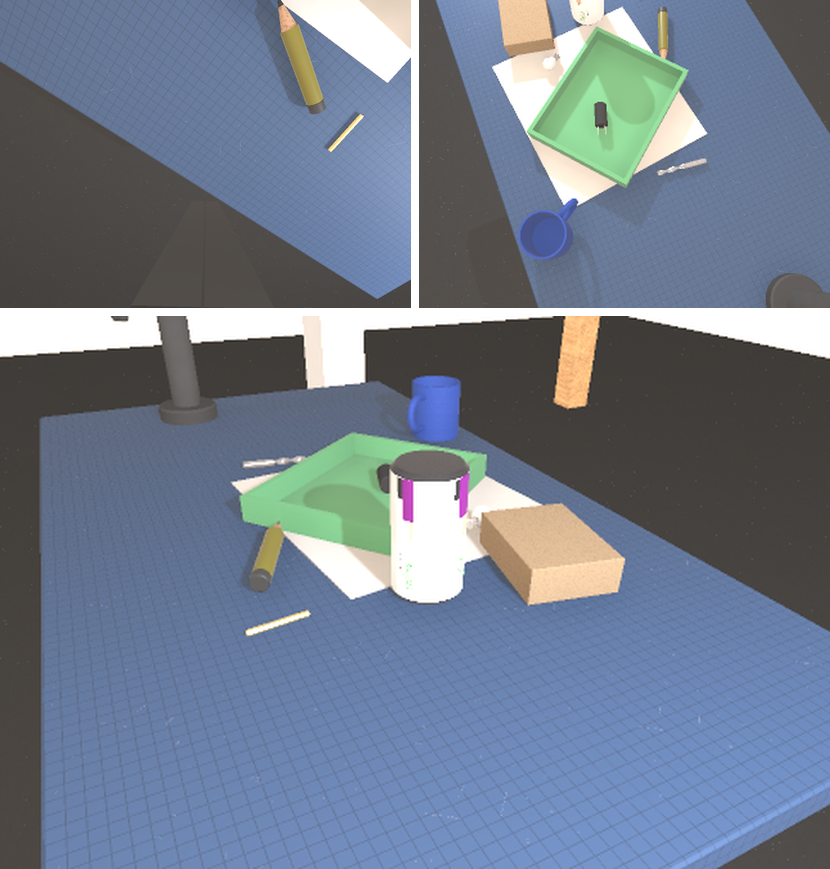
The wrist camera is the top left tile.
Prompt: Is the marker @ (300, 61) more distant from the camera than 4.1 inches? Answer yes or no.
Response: Yes

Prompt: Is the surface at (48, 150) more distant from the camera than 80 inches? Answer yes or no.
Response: No

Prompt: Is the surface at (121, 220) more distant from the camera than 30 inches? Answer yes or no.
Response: Yes

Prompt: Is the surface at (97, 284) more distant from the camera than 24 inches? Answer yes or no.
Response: Yes

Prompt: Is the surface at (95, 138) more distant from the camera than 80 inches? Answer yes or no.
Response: No

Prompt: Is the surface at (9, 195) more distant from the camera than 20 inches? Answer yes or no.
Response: Yes

